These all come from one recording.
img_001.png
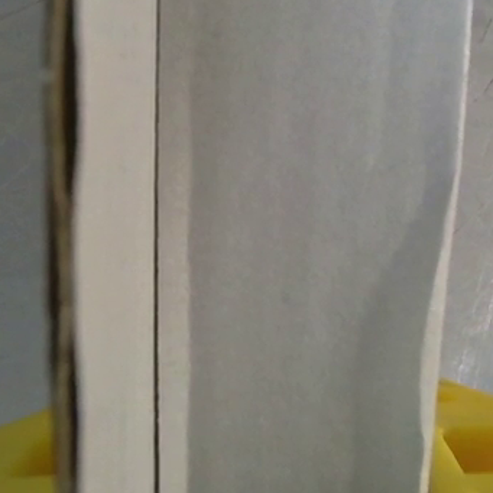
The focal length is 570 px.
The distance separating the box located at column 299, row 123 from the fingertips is 2.1 in.
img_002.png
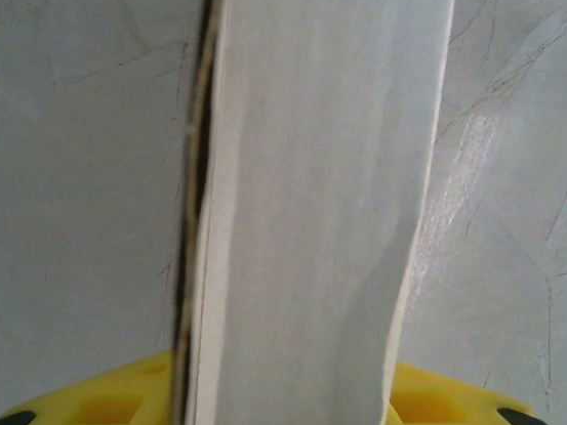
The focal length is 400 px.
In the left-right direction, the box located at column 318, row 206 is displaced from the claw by 0.3 in right.
